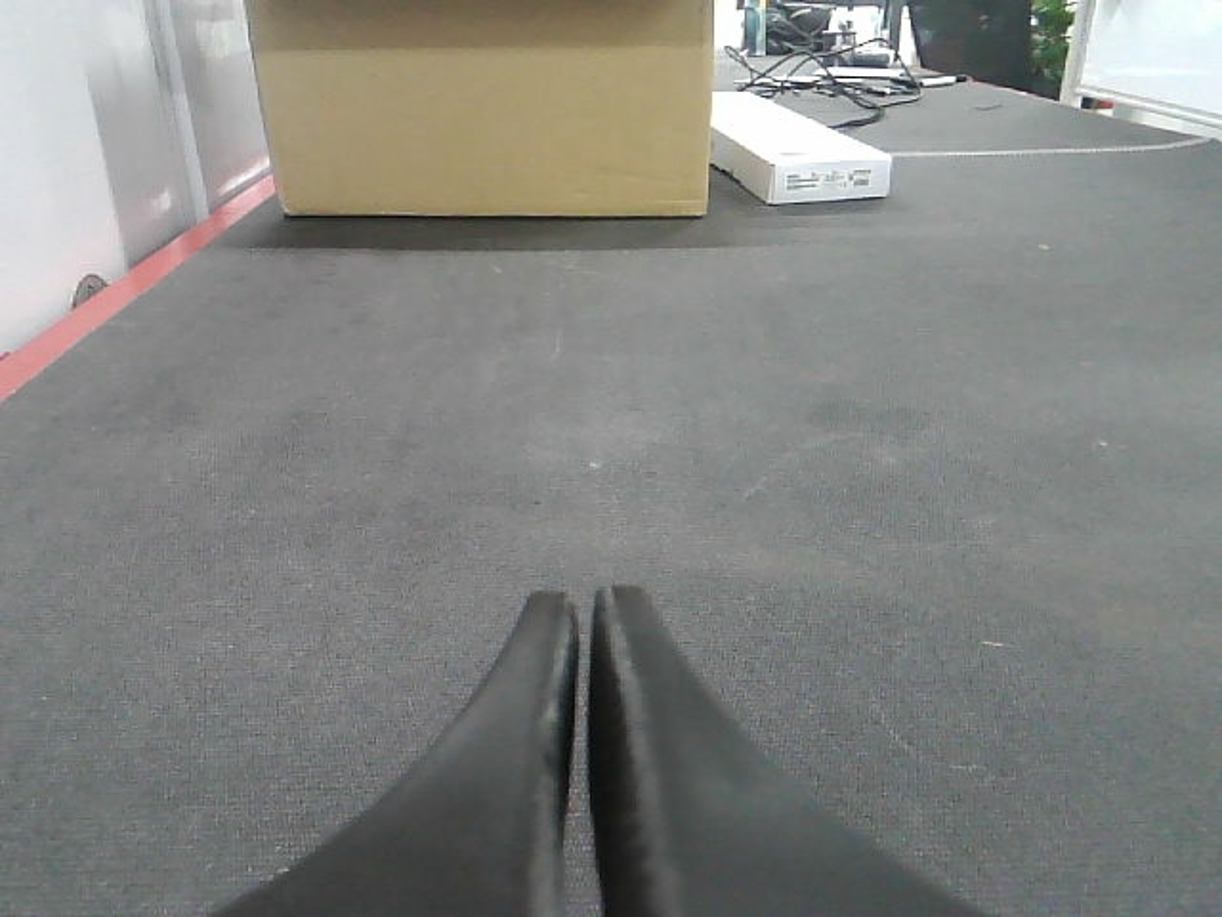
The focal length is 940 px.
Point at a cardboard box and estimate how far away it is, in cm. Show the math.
Position in the image: (405, 106)
Edges: (264, 107), (709, 107)
Size in pixels = 709 - 264 = 445 px
Real size ≈ 43.5 cm
Distance = focal length · real size / size in pixels = 940 · 43.5 / 445 = 91.9 cm
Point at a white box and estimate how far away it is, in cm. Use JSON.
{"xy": [787, 157], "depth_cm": 103.1}
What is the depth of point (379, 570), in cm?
41.2
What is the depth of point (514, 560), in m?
0.42
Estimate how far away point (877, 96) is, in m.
1.81
